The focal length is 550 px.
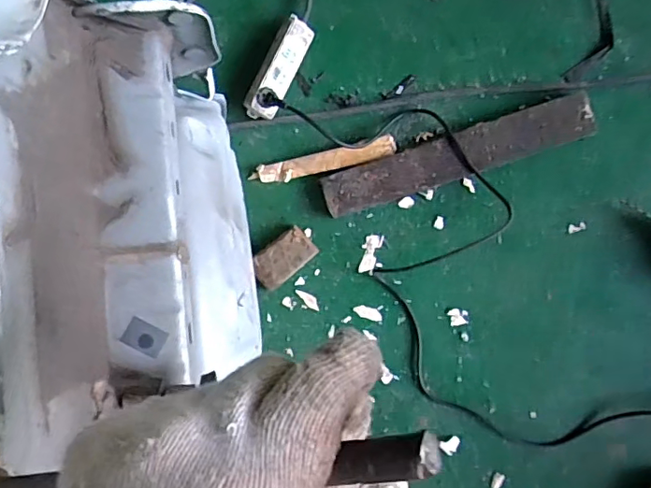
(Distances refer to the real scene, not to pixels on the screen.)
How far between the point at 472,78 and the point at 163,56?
0.637 meters

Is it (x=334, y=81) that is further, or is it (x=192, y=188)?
(x=334, y=81)

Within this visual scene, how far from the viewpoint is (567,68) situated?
97.6 cm

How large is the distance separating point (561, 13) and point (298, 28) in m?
0.476

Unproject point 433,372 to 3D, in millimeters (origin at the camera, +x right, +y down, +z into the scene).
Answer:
(184, 219, 933)

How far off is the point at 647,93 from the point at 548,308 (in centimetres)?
42.0

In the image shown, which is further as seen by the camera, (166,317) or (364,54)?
(364,54)

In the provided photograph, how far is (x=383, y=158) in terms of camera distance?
3.097 ft

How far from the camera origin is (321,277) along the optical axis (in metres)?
0.969

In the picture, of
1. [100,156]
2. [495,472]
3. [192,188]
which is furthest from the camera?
[495,472]

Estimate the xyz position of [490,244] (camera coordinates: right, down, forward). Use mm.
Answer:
(285, 1, 944)

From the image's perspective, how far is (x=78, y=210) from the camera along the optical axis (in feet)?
1.434

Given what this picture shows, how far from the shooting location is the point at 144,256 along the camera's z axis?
481 mm

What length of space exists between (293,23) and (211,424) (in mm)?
905

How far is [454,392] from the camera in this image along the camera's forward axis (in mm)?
931

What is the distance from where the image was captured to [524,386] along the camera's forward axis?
3.045 feet

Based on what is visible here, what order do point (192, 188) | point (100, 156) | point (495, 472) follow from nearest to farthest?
1. point (100, 156)
2. point (192, 188)
3. point (495, 472)

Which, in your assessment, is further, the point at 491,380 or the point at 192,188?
the point at 491,380

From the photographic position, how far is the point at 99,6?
0.445m

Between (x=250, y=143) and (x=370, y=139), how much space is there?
0.708 ft

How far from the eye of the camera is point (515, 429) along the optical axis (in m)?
0.914

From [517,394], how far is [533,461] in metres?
0.110

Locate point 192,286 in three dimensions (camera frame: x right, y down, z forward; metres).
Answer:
(-0.151, 0.048, 0.619)
